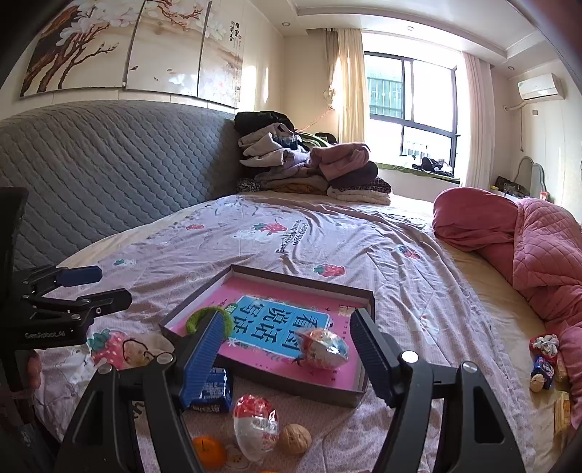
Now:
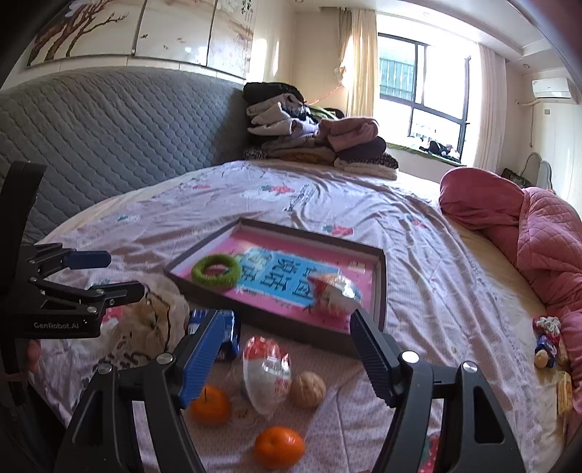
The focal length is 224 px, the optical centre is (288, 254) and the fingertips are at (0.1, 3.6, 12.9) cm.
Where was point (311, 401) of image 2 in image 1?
[297, 449]
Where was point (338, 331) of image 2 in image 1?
[325, 385]
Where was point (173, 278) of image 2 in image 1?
[168, 334]
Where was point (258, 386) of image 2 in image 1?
[248, 440]
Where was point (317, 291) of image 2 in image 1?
[304, 346]
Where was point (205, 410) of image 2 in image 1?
[204, 457]
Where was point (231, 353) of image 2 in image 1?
[224, 407]
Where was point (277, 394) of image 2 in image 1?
[265, 445]
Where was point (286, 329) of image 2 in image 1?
[275, 383]
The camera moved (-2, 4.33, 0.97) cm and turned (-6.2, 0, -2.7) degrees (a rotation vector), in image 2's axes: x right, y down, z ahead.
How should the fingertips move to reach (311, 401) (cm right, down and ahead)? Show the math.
In image 1: (297, 449)
Lens distortion: too large to triangulate
Depth ≈ 16.6 cm
Right of the camera ≈ 2.0 cm
Down from the camera ≈ 12.9 cm
Offset = (right, down, depth) - fingertips = (2.0, 12.9, 16.6) - (0.1, 3.6, 12.9) = (1.9, 9.3, 3.7) cm
Would closing now pinch that exact spot? no
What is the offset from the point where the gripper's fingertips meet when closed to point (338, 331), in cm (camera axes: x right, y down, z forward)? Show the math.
In image 1: (325, 385)
Lens distortion: too large to triangulate
Depth ≈ 21.9 cm
Right of the camera ≈ 5.2 cm
Down from the camera ≈ 7.9 cm
Offset = (right, down, depth) - fingertips = (5.2, 7.9, 21.9) - (0.1, 3.6, 12.9) = (5.1, 4.3, 9.0) cm
Would closing now pinch that exact spot? no
